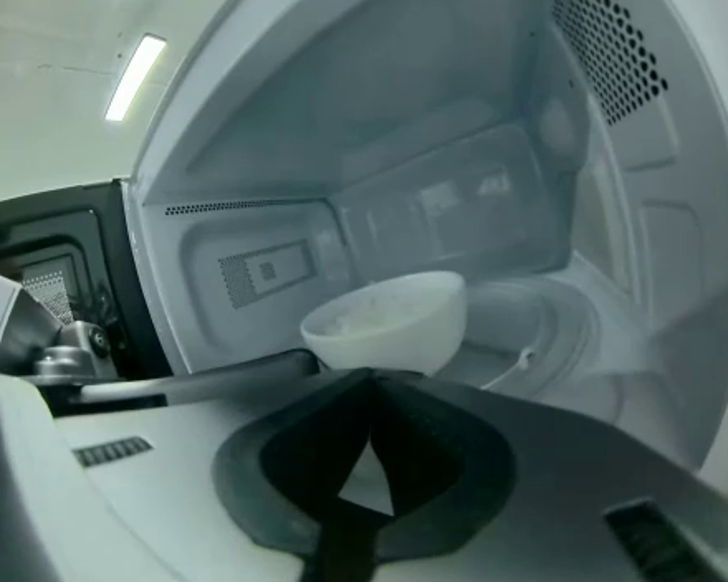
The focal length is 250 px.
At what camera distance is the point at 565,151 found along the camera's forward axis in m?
0.115

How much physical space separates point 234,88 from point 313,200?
253 mm

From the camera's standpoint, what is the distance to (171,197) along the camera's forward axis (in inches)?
6.47

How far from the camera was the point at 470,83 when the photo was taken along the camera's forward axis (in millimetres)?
123

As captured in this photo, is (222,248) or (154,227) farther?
(222,248)

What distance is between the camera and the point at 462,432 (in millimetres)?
69

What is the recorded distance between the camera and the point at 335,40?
6.7cm

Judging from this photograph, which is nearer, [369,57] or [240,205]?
[369,57]

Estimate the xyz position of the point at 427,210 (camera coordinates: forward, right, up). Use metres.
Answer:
(0.314, 0.085, 0.105)

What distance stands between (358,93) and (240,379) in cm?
17.5

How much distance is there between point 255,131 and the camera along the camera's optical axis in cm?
12.1

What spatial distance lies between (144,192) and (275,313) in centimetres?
18.5

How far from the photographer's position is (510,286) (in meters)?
0.218

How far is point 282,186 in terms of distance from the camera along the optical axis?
245 mm

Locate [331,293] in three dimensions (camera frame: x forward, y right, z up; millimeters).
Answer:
(366, -47, -4)

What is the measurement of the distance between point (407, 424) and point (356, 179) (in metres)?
0.302

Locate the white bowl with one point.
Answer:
[387, 318]

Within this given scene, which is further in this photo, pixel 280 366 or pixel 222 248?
pixel 222 248
